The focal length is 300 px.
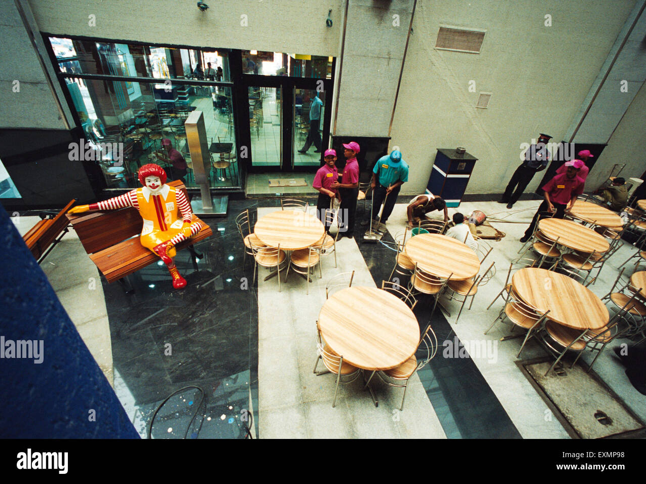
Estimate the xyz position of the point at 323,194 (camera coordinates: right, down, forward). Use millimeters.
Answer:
(-2, -942, 6063)

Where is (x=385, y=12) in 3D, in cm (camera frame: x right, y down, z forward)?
(128, -472, 627)

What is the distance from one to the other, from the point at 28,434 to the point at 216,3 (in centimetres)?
740

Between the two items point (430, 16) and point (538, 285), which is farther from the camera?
point (430, 16)

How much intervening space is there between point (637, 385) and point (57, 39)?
1105 centimetres

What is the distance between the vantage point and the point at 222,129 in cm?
764

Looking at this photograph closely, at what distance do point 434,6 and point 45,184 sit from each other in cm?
921

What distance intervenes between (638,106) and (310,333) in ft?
38.5

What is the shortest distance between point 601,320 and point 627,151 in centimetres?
920

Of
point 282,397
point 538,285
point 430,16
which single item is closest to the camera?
point 282,397

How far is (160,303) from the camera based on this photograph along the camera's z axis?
475cm

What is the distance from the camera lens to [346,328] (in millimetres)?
3594

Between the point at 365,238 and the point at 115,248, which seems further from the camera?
the point at 365,238

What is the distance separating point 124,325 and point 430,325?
15.1ft

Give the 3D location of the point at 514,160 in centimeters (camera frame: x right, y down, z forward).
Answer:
(559, -239, 892)

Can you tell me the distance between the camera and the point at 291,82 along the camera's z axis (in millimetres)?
7601

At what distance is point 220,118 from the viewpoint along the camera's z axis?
737 cm

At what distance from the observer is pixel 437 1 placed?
655 centimetres

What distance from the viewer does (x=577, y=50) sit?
302 inches

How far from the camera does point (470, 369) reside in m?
4.22

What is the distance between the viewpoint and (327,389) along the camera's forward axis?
150 inches
